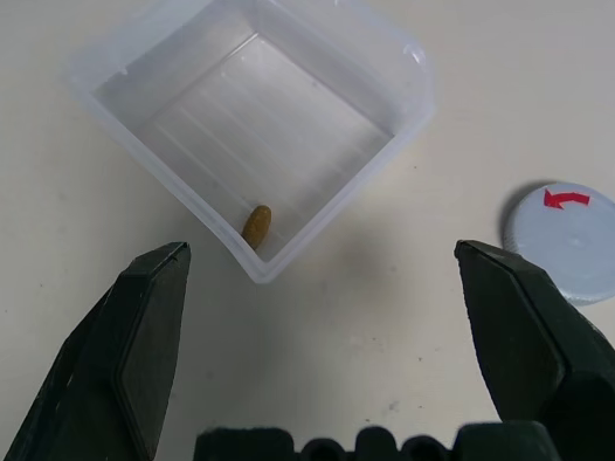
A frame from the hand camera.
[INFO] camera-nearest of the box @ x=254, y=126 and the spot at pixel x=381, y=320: spot at pixel x=381, y=320
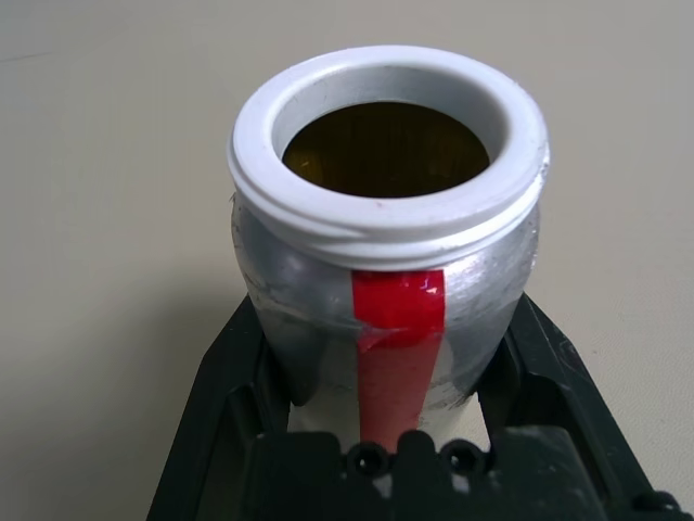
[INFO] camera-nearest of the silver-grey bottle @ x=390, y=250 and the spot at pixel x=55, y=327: silver-grey bottle @ x=390, y=250
